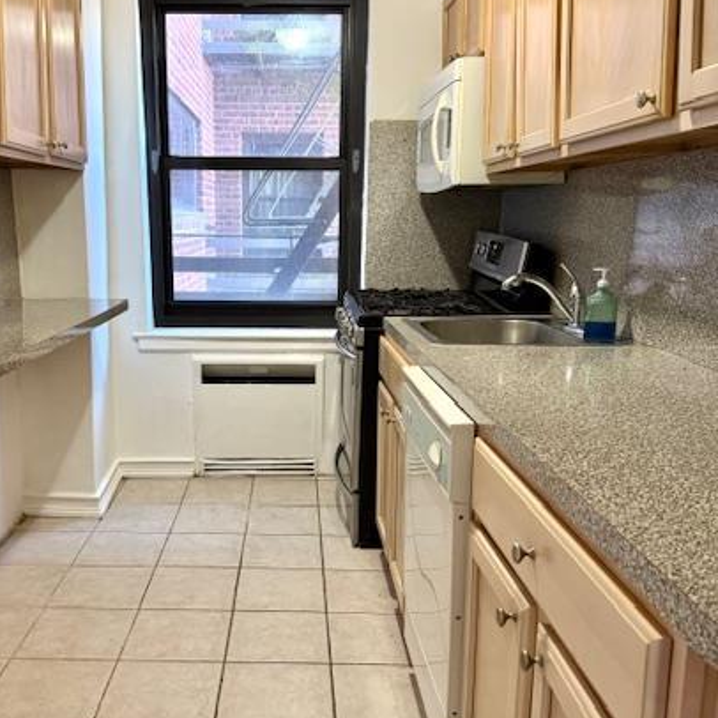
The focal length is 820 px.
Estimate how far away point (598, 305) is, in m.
2.19
